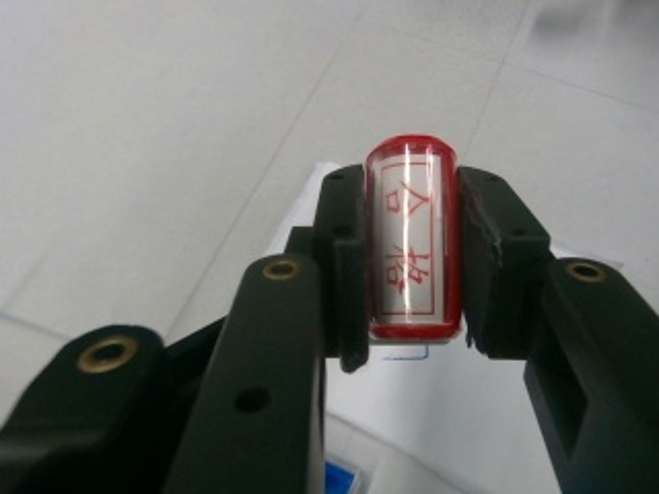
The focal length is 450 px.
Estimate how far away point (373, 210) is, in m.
0.107
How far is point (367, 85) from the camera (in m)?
0.250
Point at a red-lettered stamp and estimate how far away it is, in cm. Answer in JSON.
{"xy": [412, 248], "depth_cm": 10.3}
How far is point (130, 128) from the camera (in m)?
0.241
